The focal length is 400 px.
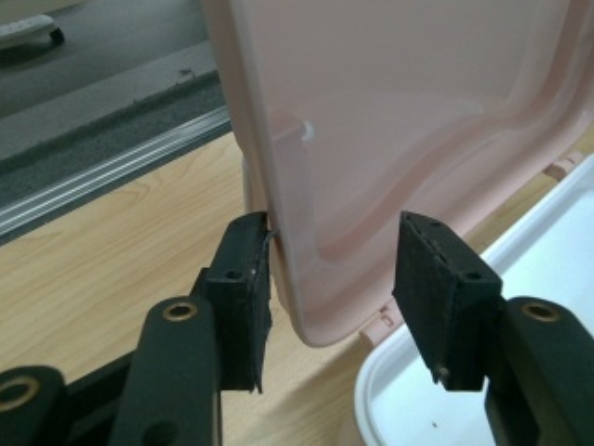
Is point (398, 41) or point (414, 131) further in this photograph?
point (414, 131)

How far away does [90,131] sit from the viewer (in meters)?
1.240

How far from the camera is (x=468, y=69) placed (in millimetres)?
179

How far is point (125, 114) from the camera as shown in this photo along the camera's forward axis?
1.291 metres

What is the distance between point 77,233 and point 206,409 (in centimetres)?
33.2

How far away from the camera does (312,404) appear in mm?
259

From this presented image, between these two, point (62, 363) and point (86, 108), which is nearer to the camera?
point (62, 363)

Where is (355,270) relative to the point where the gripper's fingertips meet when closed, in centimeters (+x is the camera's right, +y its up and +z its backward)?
(1.3, -1.1, -3.9)

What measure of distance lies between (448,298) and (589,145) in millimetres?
456

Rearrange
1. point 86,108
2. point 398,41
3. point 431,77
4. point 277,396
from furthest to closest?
point 86,108
point 277,396
point 431,77
point 398,41

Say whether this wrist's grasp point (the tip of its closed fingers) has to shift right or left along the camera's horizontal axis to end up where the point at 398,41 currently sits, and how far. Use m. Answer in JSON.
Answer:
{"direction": "right", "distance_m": 0.027}

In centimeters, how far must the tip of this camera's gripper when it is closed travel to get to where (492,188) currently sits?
11.6

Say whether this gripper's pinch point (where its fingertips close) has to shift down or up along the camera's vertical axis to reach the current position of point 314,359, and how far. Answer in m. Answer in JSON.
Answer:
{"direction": "down", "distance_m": 0.087}

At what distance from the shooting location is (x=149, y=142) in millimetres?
1219

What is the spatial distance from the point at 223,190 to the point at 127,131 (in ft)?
3.368

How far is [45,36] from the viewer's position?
1.519m

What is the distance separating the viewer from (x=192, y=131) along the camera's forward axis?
4.110ft

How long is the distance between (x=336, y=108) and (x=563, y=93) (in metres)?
0.159

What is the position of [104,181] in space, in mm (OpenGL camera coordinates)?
(-546, 119, -1128)

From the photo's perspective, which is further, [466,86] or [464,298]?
[466,86]

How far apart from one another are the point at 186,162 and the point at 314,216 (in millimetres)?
276

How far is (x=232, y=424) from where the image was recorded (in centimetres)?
24.9

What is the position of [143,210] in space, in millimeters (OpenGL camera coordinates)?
(-134, 11, -349)

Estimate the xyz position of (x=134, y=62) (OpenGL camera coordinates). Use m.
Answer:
(-0.601, 0.594, -1.465)

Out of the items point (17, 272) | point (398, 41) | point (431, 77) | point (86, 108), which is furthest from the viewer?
point (86, 108)

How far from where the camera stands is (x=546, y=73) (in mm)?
211

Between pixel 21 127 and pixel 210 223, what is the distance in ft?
4.063
